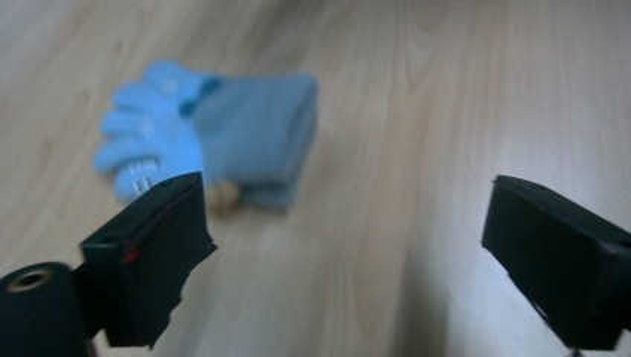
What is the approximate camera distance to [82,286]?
0.062 metres

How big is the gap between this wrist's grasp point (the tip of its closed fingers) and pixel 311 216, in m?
0.046

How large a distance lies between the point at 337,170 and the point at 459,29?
0.392 ft

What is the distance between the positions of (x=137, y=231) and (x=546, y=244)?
89mm

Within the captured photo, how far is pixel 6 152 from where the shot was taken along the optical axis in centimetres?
21.5

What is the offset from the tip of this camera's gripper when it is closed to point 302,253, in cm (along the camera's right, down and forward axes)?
(-1.5, 2.7, 3.6)

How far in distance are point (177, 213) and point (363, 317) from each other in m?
0.090

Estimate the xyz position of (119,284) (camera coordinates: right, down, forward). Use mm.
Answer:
(-38, 21, 62)

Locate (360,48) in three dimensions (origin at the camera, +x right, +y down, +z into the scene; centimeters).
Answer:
(2.8, -8.2, 20.2)

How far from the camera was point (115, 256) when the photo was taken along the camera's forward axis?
0.061 meters

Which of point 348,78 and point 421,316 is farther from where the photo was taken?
point 348,78

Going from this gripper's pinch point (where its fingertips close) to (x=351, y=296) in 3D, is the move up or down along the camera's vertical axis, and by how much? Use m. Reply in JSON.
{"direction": "down", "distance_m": 0.043}

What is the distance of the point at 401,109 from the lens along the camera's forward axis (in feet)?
0.577

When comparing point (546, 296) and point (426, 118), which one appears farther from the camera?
point (426, 118)

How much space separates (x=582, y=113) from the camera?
0.157m

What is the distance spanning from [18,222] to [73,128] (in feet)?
0.216

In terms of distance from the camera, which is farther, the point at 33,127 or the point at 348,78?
the point at 33,127

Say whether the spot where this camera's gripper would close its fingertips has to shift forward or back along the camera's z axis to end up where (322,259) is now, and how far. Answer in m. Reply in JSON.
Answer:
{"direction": "forward", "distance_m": 0.033}

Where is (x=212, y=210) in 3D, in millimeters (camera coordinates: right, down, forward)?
(-54, 16, 167)

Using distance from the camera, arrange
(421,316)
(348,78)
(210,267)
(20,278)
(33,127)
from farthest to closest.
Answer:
(33,127), (348,78), (210,267), (421,316), (20,278)

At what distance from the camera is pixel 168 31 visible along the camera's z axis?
0.800 feet

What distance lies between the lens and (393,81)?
7.30 inches

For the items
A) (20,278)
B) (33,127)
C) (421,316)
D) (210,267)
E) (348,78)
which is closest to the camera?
(20,278)

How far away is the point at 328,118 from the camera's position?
0.181 m

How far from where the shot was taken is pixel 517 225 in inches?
3.20

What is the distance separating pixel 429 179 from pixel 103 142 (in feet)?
0.645

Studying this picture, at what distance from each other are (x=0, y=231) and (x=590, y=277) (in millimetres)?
265
